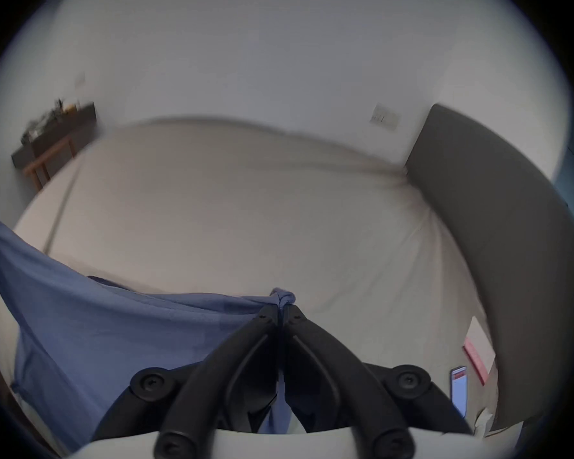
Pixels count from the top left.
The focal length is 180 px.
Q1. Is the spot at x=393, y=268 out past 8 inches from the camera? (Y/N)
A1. Y

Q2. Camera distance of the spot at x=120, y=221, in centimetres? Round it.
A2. 34 centimetres

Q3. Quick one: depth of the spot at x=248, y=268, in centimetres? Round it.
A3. 35 centimetres

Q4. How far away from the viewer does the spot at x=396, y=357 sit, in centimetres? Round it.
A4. 27 centimetres

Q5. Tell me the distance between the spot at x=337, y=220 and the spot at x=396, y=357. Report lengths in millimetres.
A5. 379 millimetres

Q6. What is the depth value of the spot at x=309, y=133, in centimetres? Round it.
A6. 96 centimetres

